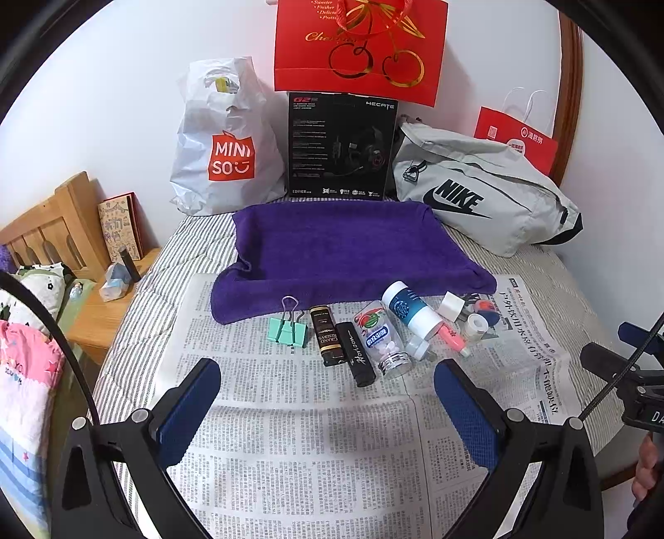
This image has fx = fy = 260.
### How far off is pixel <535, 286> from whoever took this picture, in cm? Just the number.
36.8

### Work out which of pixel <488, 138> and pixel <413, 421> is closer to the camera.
pixel <413, 421>

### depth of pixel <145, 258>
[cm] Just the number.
65.3

